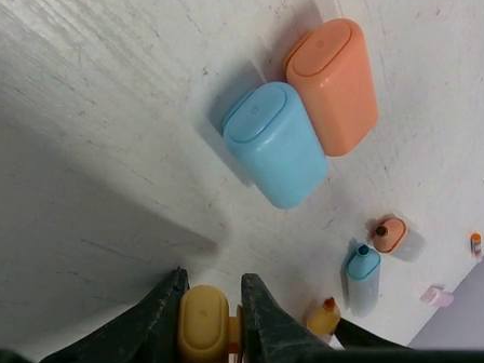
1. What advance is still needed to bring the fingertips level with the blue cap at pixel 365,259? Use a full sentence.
The gripper's remaining advance to be level with the blue cap at pixel 365,259 is 6.4cm.
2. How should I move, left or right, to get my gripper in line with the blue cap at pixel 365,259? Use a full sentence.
Relative to the gripper, the blue cap at pixel 365,259 is on the right.
